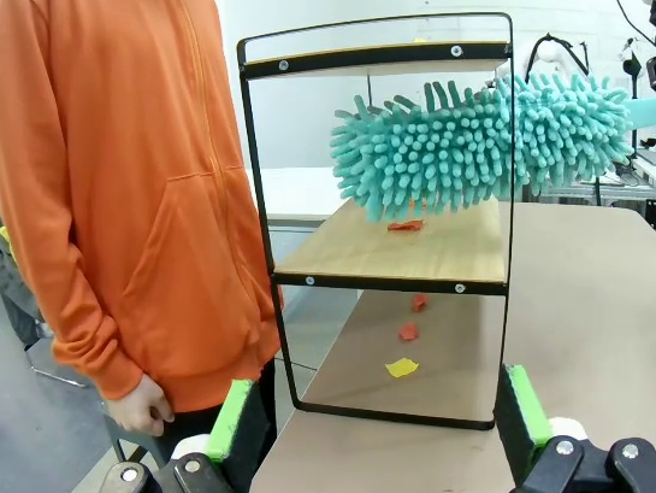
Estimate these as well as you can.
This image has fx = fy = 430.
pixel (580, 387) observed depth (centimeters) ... 40.3
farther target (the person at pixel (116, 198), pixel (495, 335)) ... pixel (495, 335)
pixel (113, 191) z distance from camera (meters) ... 0.440
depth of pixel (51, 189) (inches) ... 15.5
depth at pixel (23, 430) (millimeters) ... 1508
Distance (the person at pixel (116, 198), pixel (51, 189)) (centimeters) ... 7.6
